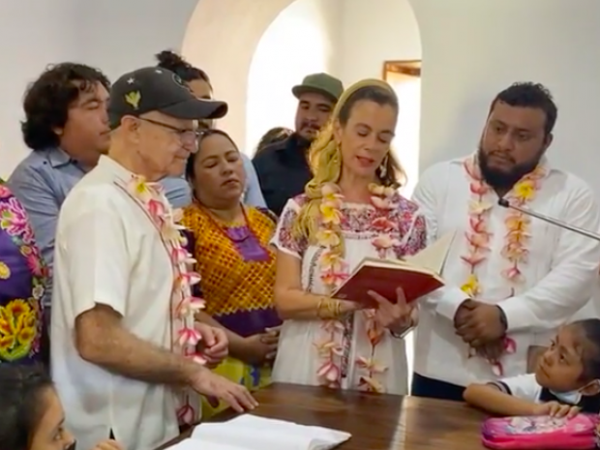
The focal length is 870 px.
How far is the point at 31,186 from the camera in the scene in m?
2.33

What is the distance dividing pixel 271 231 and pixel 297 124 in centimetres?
108

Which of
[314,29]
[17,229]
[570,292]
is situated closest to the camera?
[17,229]

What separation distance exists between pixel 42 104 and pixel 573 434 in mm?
1617

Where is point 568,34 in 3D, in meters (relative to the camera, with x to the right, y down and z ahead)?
(1.04, -0.73, 3.35)

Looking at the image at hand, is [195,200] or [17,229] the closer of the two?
[17,229]

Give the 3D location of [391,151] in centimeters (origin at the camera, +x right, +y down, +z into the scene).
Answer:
(25, -20, 235)

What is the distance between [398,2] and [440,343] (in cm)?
402

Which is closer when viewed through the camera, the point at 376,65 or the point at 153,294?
the point at 153,294

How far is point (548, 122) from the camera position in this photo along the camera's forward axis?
2568mm

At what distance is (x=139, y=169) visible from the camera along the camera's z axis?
1.90 m

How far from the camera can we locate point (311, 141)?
3.50 metres

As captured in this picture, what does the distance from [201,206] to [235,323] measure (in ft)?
1.16

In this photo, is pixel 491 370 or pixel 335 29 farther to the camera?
pixel 335 29

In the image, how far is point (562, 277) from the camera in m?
2.48

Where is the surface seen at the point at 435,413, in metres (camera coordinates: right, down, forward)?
(0.30, 0.42, 1.92)

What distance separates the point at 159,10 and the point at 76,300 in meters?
2.51

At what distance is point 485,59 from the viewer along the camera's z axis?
3483 millimetres

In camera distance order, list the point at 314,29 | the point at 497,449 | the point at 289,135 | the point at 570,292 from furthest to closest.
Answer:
the point at 314,29
the point at 289,135
the point at 570,292
the point at 497,449

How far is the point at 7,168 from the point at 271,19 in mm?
1670

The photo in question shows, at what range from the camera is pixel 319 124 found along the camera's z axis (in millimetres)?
3571

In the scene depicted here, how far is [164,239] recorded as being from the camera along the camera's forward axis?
74.8 inches

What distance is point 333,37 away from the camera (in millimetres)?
6217
